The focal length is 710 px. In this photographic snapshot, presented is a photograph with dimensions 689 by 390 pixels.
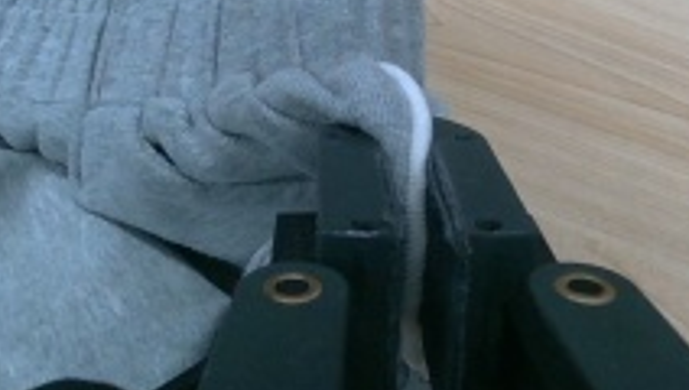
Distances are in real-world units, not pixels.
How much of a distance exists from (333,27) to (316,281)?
0.063m

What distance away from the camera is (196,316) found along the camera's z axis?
0.495ft

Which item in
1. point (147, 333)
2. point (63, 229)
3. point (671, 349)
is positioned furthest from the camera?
point (63, 229)

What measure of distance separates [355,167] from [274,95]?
34 mm

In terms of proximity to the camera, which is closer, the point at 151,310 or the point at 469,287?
the point at 469,287

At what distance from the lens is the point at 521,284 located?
7.6 cm

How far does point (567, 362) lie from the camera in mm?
63

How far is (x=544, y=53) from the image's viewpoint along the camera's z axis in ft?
0.766

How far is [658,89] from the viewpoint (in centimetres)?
22.9

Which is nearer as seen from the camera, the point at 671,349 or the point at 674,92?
the point at 671,349

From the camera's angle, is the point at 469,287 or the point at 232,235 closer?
the point at 469,287

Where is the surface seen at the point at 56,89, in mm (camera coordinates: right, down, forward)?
(-75, -27, 180)

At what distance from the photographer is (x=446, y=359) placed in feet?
0.279

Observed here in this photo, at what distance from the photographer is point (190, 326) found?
0.487 ft

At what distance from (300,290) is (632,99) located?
0.612ft

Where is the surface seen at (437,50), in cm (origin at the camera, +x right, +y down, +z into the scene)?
(3.1, -4.8, 23.3)

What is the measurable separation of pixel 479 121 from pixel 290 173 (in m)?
0.096

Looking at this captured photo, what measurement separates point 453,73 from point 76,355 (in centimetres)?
14.3

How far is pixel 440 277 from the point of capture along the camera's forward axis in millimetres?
87

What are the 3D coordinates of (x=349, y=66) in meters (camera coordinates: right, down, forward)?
(0.001, -0.021, 0.115)

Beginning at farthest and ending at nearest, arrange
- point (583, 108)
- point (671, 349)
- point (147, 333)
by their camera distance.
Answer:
1. point (583, 108)
2. point (147, 333)
3. point (671, 349)

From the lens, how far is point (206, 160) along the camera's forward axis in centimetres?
14.4

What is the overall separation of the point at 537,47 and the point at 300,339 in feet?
0.637
